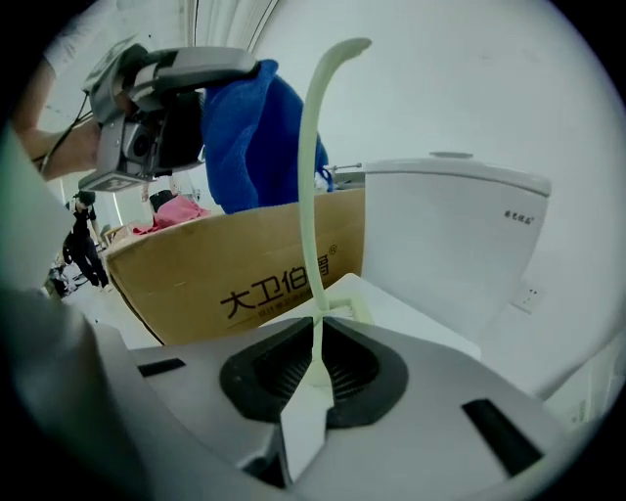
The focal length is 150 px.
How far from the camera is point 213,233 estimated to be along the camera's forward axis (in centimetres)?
27.4

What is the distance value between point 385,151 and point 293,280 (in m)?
0.537

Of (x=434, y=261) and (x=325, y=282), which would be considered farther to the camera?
(x=325, y=282)

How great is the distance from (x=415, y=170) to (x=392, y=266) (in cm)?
21.6

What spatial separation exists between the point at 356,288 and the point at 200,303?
1.276 ft

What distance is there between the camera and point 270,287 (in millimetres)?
388

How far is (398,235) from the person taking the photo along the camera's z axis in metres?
0.295

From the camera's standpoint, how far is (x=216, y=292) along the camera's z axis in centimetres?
30.9

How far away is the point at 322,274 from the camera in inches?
19.37

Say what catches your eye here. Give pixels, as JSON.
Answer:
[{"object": "cloth", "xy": [245, 138]}, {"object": "brush", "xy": [307, 197]}]

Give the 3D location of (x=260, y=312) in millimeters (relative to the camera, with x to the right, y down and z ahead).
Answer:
(-159, 194, 388)

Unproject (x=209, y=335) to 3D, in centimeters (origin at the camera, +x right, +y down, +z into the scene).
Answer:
(-29.3, 24.9, 31.9)

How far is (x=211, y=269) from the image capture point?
291 mm

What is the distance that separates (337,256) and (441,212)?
1.128 ft

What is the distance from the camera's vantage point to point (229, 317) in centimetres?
34.0

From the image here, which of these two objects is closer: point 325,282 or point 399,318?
point 399,318

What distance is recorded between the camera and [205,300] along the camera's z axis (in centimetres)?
29.8

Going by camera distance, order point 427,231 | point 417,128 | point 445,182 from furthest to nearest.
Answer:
1. point 417,128
2. point 427,231
3. point 445,182
